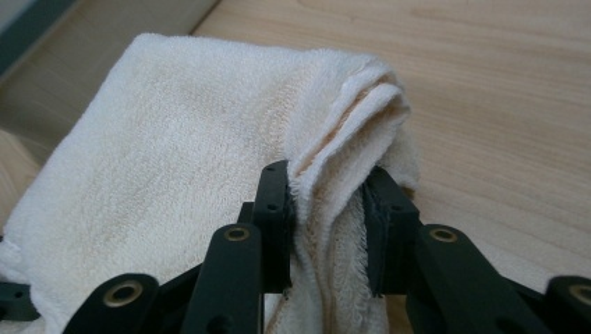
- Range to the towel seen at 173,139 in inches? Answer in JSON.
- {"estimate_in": 4.0}
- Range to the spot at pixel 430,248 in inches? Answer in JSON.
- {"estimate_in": 2.5}
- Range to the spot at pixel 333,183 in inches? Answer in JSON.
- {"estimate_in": 3.1}
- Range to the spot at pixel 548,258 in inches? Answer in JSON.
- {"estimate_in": 4.1}
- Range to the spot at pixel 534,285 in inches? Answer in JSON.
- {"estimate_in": 4.0}
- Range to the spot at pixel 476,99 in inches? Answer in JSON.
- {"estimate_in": 5.5}
